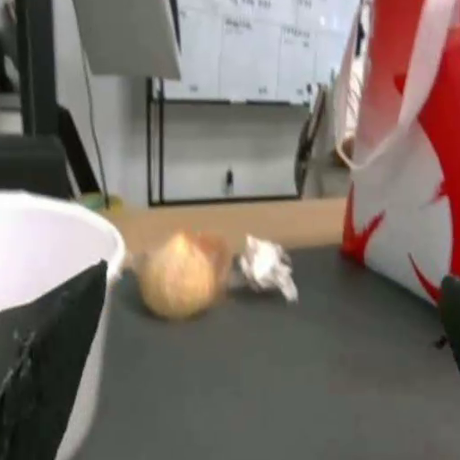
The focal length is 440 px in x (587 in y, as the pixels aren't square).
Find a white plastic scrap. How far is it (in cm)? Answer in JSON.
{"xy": [263, 262], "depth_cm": 45.7}
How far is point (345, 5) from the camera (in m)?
3.141
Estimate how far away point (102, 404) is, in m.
0.312
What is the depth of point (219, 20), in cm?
275.6
